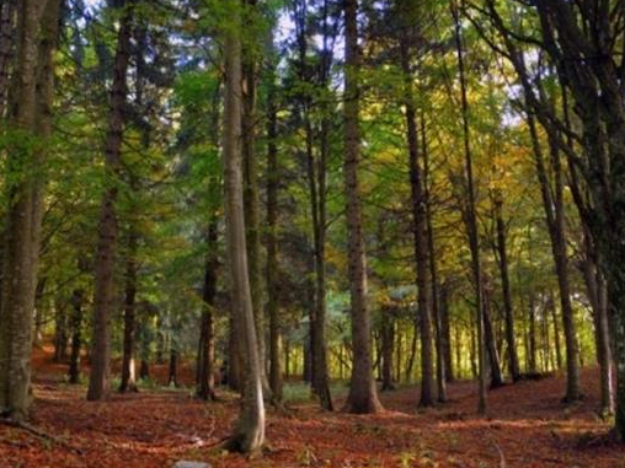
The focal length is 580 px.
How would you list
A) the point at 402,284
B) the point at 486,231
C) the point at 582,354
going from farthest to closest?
1. the point at 582,354
2. the point at 402,284
3. the point at 486,231

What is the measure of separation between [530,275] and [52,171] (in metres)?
25.1

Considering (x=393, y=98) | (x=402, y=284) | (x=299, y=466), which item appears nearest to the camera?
(x=299, y=466)

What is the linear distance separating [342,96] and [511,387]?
14013 millimetres

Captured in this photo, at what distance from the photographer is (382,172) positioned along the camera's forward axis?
15.7m

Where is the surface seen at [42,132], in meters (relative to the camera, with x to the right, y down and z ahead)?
(-3.23, -1.22, 6.72)

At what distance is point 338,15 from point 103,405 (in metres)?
9.84

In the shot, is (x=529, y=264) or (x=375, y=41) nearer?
(x=375, y=41)

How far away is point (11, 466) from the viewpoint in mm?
5079

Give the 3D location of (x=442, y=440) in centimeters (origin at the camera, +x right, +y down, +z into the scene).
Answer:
(188, 301, 868)

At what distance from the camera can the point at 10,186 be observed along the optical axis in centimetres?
635

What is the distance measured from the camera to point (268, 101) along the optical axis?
48.1 ft

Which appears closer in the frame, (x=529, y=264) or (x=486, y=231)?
(x=486, y=231)

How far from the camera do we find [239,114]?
6.80 metres

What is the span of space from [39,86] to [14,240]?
1.94 m

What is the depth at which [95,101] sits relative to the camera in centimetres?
1409

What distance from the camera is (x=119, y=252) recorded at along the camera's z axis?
16333 mm

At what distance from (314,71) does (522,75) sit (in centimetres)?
597

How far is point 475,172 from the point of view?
55.5 ft

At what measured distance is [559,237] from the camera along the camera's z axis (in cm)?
1435

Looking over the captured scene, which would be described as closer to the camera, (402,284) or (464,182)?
(464,182)

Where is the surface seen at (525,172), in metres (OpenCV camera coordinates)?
(6.62, -1.92, 18.58)

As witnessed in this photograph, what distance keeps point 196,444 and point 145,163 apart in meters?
7.36
